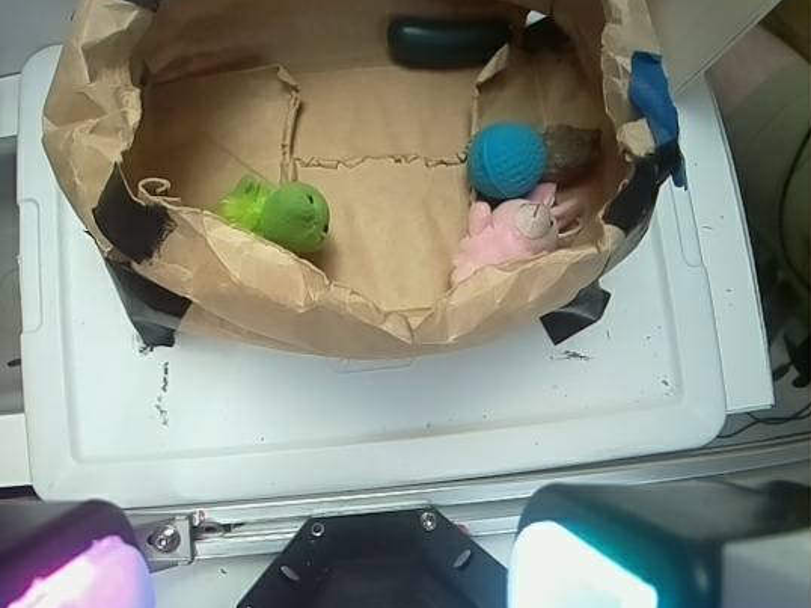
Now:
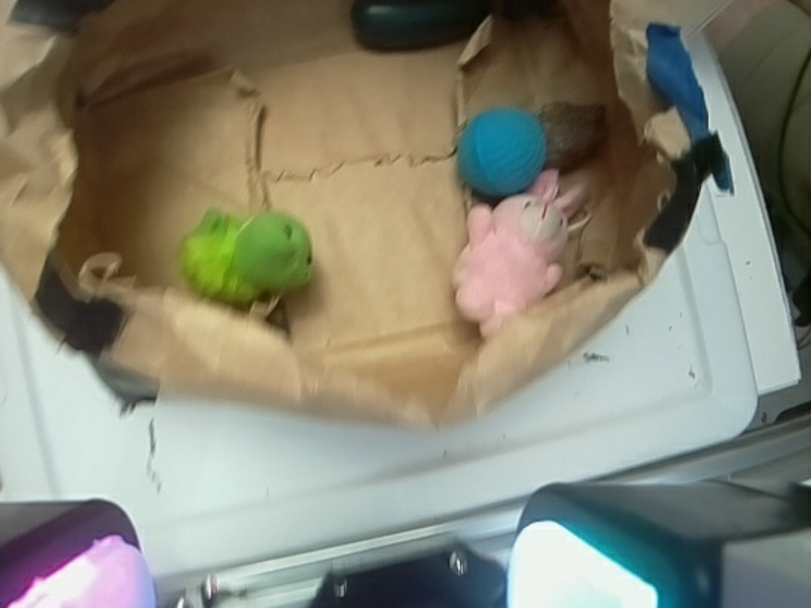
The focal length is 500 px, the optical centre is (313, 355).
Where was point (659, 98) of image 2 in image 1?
[635, 113]
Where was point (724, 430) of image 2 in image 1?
[691, 437]
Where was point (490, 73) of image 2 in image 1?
[505, 95]
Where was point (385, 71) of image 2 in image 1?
[412, 84]
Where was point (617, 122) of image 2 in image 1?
[609, 144]
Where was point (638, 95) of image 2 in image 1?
[620, 112]
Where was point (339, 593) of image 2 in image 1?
[316, 534]
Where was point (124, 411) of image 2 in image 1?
[144, 350]
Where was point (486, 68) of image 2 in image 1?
[501, 91]
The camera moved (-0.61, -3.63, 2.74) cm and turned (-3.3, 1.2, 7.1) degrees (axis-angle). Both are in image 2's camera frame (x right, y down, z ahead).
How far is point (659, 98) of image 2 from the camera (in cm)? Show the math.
Match in image 1: (635, 113)
Lens distortion: too large to triangulate
Estimated depth ≈ 16.2 cm
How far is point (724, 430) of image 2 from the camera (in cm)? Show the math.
Match in image 1: (691, 437)
Lens distortion: too large to triangulate
Estimated depth ≈ 26.0 cm
